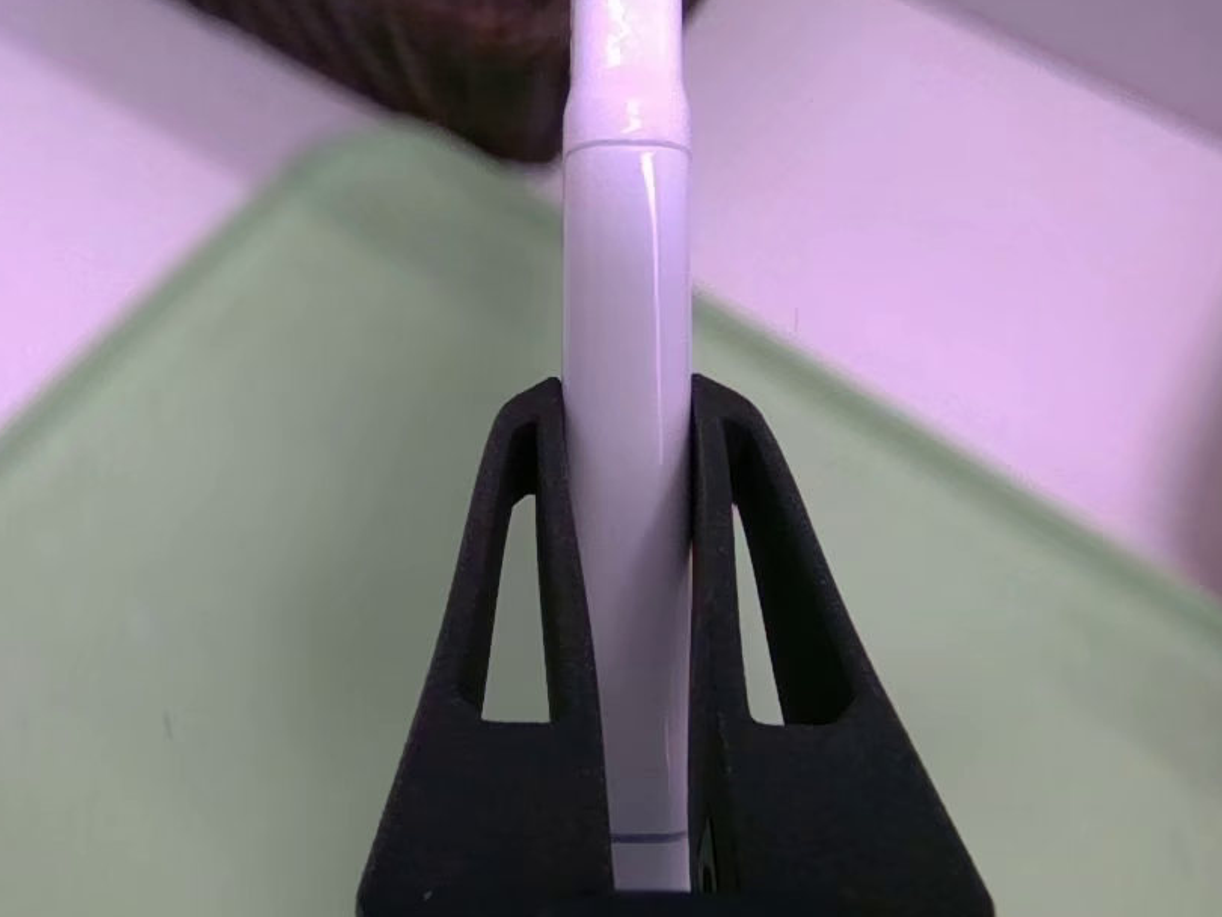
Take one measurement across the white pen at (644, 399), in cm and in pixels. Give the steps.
True span ~ 1.5 cm
Opposite edges: (564, 399), (690, 400)
Span in the image = sqrt((690 - 564)**2 + (400 - 399)**2) = 126 px
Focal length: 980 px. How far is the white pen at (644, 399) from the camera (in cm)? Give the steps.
Distance = focal length * true span / span in the image = 980 * 1.5 / 126 = 11.7 cm
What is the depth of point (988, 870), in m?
0.229
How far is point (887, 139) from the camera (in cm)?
32.8
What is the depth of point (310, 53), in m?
0.313
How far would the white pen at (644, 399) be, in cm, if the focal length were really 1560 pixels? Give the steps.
Distance = focal length * true span / span in the image = 1560 * 1.5 / 126 = 18.6 cm
